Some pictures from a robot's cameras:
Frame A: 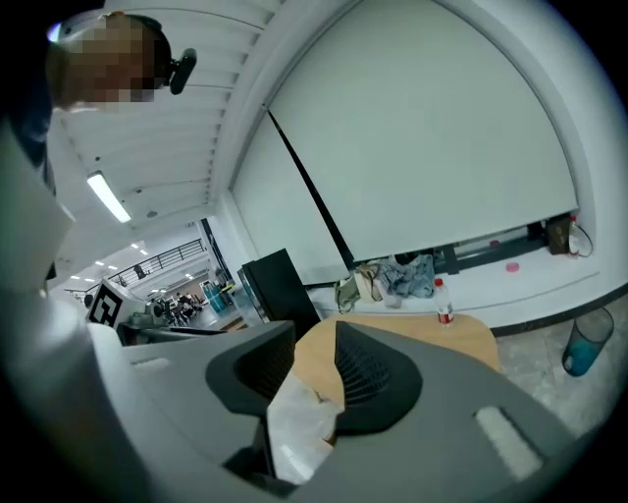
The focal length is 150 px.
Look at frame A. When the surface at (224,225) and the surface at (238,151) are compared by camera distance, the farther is the surface at (224,225).
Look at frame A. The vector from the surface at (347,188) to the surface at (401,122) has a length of 602 mm.
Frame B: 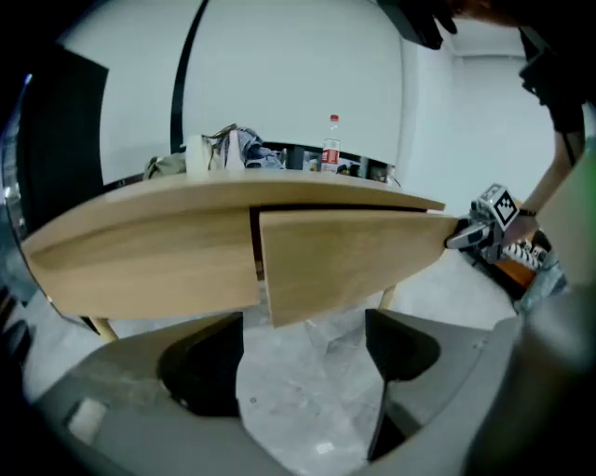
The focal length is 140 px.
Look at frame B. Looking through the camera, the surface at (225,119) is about 662 mm away.
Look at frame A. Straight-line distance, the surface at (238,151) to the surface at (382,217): 2162 mm.
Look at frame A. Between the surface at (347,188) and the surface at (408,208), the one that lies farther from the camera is the surface at (347,188).
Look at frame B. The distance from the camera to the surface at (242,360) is 317 mm.
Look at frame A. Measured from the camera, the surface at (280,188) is 1603 mm away.
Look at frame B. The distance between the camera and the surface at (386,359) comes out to 55 mm.
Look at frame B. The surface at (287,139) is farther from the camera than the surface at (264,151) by 147 mm.
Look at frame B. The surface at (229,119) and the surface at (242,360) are 1214 mm apart.
